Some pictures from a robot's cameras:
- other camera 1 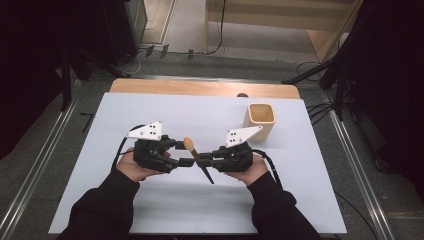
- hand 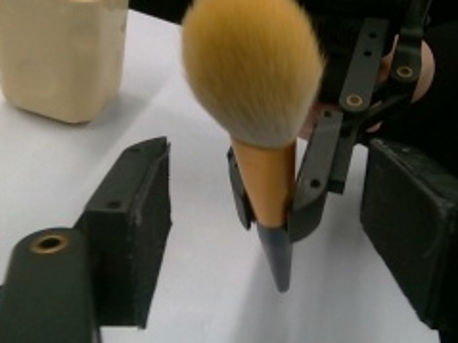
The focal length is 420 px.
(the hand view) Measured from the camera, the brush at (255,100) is 68mm away.
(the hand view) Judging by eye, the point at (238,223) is 311mm from the camera.
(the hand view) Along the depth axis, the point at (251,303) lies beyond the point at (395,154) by 175mm.
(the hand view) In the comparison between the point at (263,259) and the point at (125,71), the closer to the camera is the point at (263,259).
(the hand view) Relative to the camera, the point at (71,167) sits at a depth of 313mm.
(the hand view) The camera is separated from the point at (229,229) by 305mm.
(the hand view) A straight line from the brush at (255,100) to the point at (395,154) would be 40mm long.
